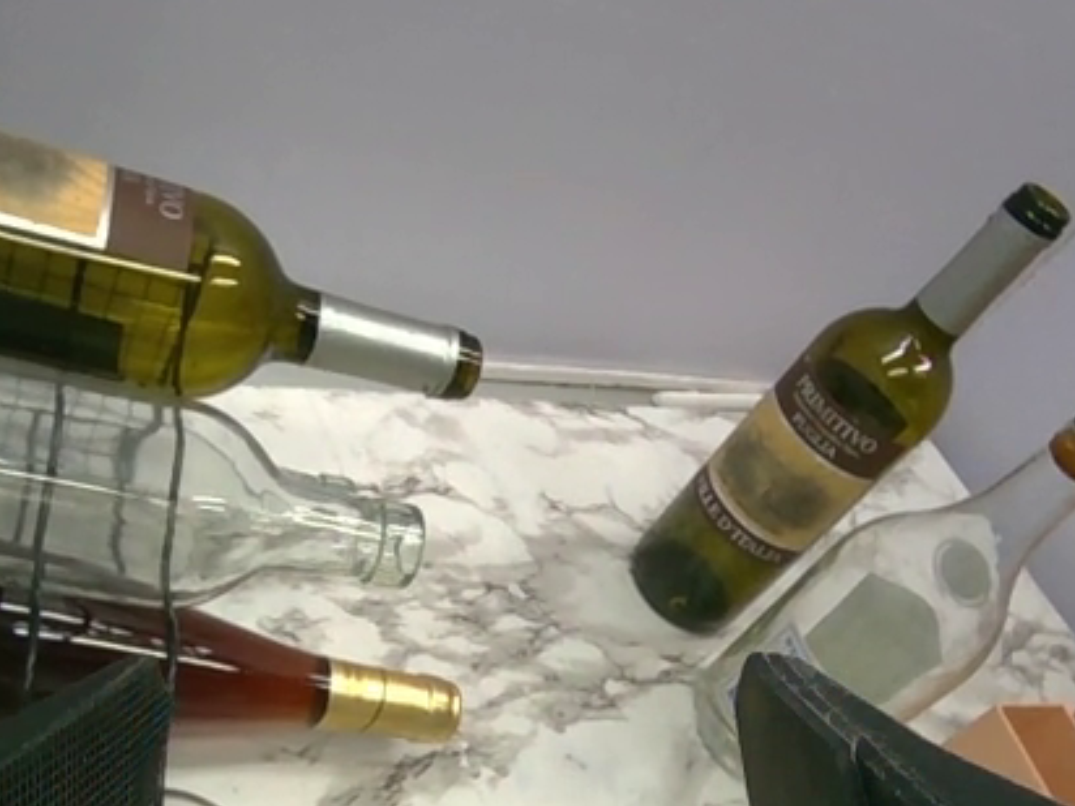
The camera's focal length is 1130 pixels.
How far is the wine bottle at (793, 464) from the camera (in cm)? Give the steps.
Physical span ≈ 29.2 cm
Edges: (651, 607), (1057, 201)
Span in the image = √((1057 − 651)² + (607 − 201)²) = 574 px
Distance from the camera = focal length × physical span / span in the image = 1130 × 29.2 / 574 = 57.5 cm
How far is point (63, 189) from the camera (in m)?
0.360
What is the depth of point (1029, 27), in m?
0.681
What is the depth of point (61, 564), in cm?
35.5
